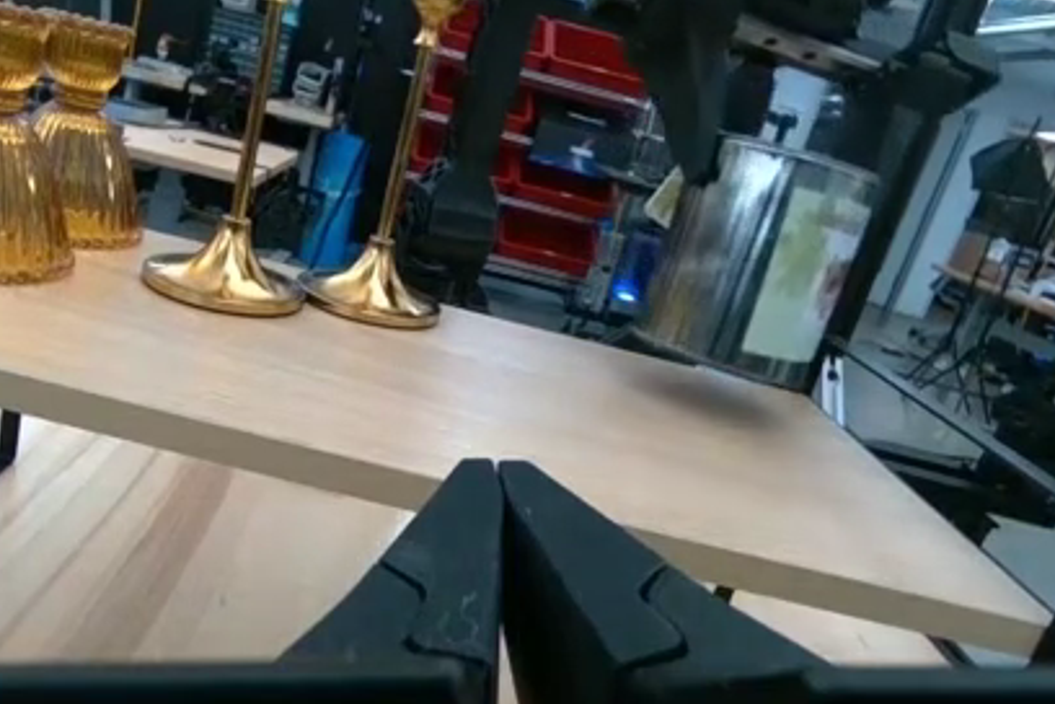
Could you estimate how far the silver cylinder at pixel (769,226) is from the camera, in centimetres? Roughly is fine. 34 cm
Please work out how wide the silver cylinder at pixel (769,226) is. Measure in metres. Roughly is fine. 0.07 m
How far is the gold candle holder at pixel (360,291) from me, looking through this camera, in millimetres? 369 mm
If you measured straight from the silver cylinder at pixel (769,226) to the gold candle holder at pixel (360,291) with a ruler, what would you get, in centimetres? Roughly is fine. 17 cm
